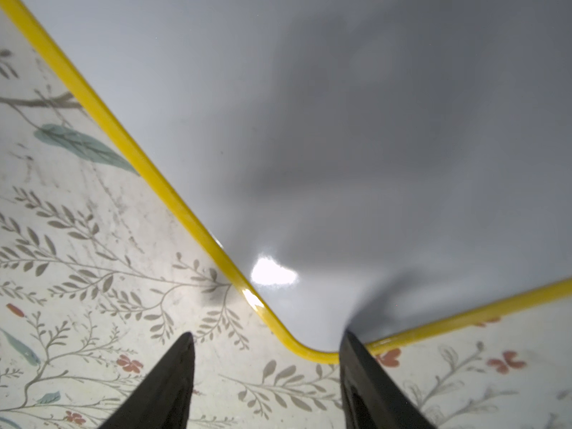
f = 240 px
- depth of point 95,378: 5 inches.
- farther from lens, point 304,123 or point 438,294: Point 438,294.
- farther of point 99,34 and point 537,413: Point 537,413.
- point 501,338 depth value: 4 inches.
- camera range to point 42,249: 4 inches.
